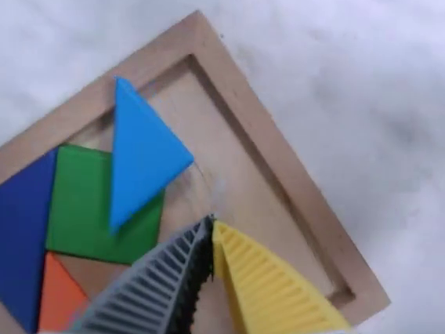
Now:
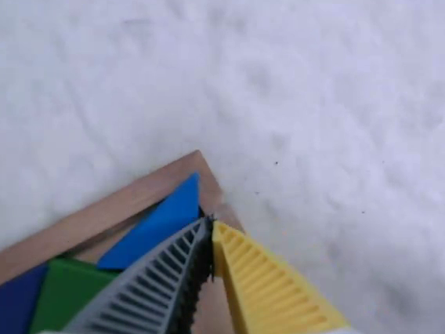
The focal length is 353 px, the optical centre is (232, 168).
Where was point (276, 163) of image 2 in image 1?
out of view
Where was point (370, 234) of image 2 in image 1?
[358, 61]
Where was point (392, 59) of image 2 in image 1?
out of view
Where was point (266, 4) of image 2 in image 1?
out of view
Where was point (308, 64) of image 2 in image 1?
out of view
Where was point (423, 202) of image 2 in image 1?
[418, 13]
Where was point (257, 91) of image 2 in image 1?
out of view
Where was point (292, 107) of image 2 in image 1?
out of view
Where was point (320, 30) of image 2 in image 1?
out of view
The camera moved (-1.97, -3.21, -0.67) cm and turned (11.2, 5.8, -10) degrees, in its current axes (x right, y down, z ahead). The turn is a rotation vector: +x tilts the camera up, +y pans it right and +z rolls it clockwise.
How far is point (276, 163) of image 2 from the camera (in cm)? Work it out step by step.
Match in image 1: out of view, so can't triangulate
Depth by eye ≈ 14.1 cm
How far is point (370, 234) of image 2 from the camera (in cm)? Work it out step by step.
Match in image 1: (358, 61)
Lens distortion: small
Corrected for the turn = (358, 61) rotated by (-11.2, -5.8, 10) degrees = (325, 154)
Disparity in y = 154 - 234 = -80 px
Pixels from centre = 154 - 168 = -14 px
Depth = (focal length * move down - pixels from centre * move ahead) / disparity = (353 * (-3.21) - (-14) * (-0.67)) / (-80) = (-1133.13 - 9.38) / (-80) = -1142.51 / (-80) = 14.3 cm
